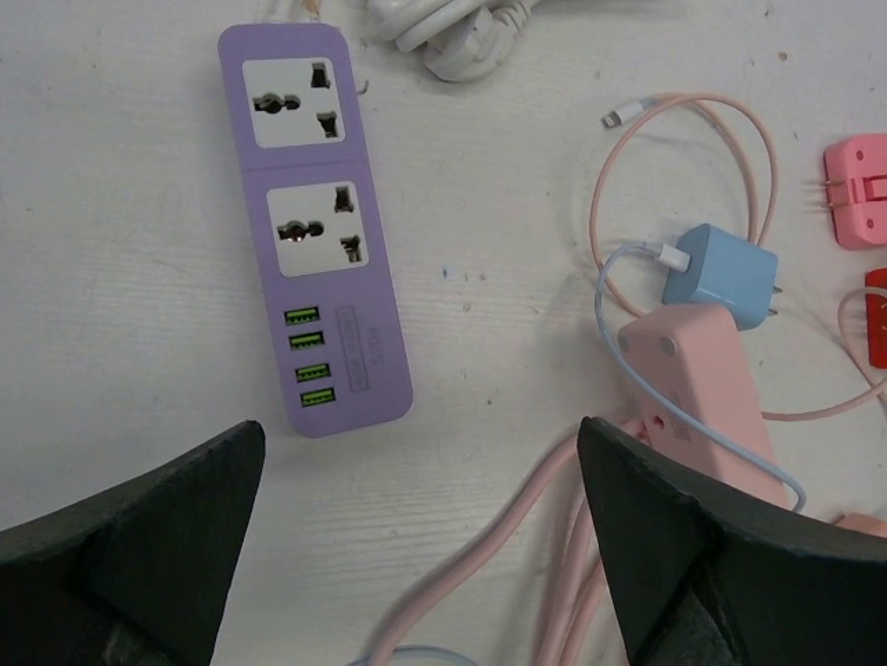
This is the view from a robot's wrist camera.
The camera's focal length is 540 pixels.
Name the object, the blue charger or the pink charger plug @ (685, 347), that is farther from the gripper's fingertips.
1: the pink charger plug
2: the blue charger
2
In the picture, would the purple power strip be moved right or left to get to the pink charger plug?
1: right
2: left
1
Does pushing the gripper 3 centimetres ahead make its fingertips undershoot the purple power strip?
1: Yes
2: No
1
